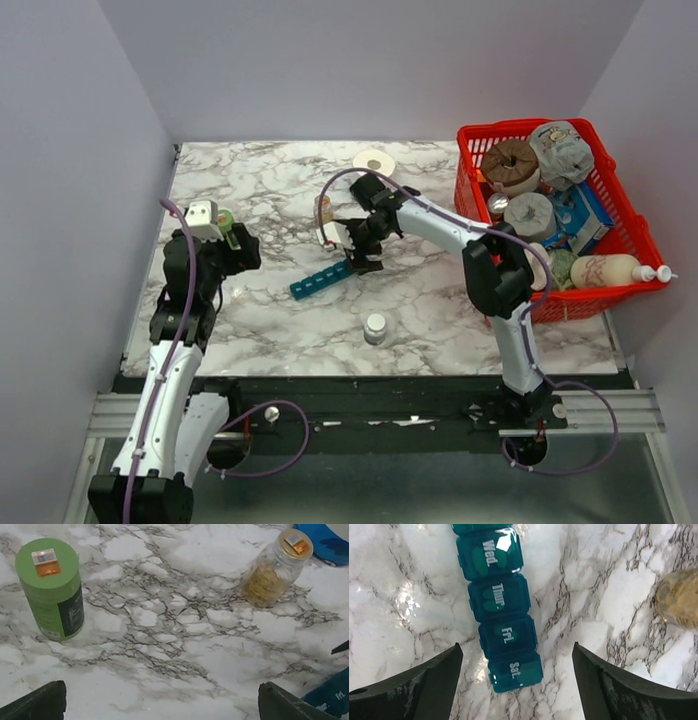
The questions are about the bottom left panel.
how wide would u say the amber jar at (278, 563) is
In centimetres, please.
Just about 4.8cm.
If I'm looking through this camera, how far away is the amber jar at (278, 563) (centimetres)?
Approximately 36.1cm.
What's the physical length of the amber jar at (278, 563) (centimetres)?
Around 9.7cm, longest side.
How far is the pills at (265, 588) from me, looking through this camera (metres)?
It's about 0.394m away.
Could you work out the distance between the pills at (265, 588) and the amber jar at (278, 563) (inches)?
About 1.5in, straight-line.
